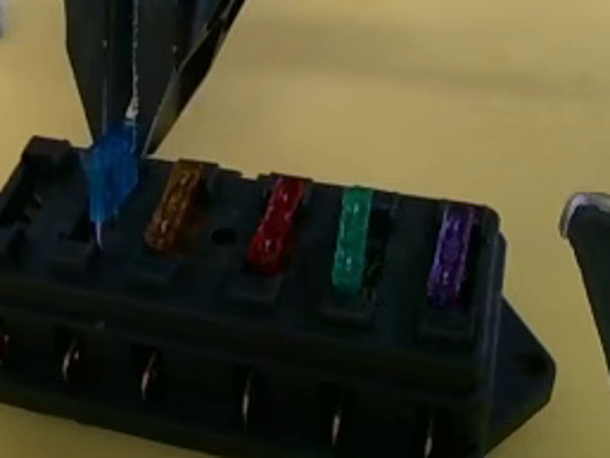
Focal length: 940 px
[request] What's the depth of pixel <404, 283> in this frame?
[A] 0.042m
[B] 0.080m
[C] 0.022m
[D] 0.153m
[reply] [D] 0.153m
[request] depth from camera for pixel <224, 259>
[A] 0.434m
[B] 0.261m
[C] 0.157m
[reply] [C] 0.157m
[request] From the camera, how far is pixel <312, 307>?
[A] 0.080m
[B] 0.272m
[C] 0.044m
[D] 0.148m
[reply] [D] 0.148m
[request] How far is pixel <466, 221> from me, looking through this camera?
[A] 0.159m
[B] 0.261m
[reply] [A] 0.159m
